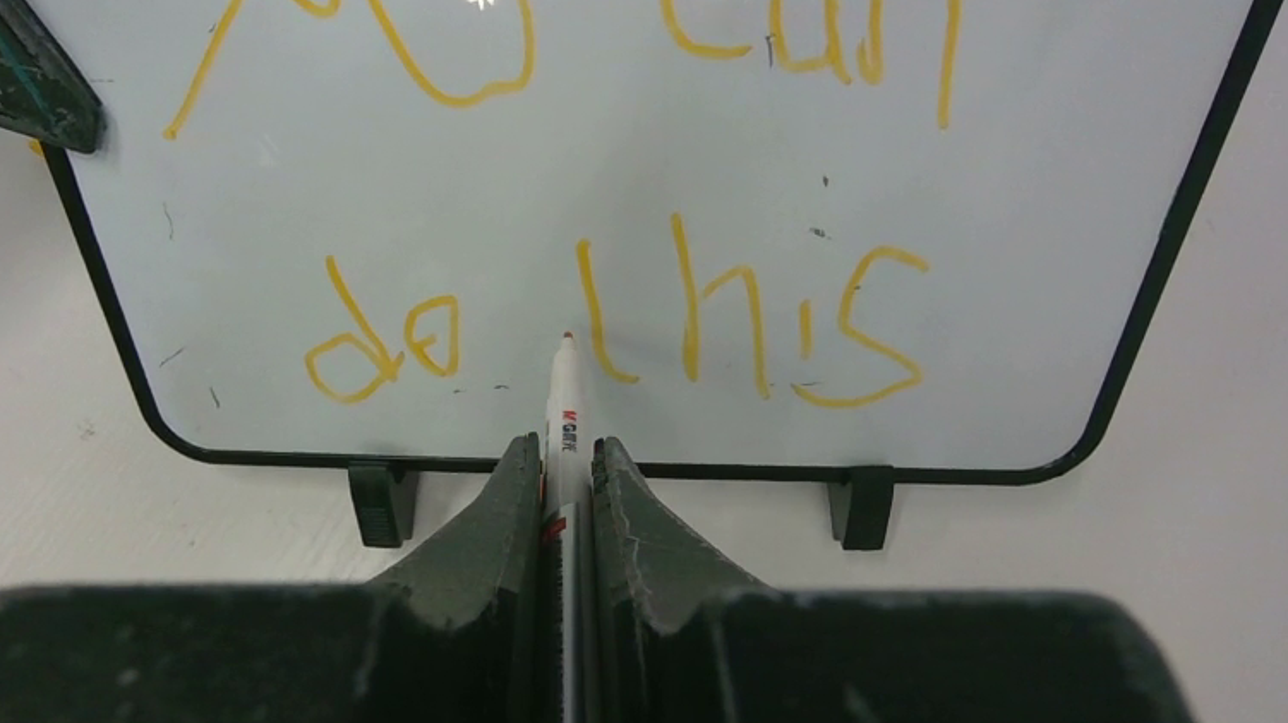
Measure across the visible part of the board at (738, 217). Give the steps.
Real size ≈ 29.6 cm
Edges: (72, 217), (1189, 217)
Size in the image = 1189 - 72 = 1117 px
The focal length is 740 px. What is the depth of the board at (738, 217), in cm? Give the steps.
Distance from the camera = focal length · real size / size in the image = 740 · 29.6 / 1117 = 19.6 cm
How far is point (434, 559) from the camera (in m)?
0.085
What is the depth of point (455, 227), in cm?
20.0
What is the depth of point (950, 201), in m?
0.186
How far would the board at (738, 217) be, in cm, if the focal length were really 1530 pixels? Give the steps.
Distance from the camera = focal length · real size / size in the image = 1530 · 29.6 / 1117 = 40.5 cm
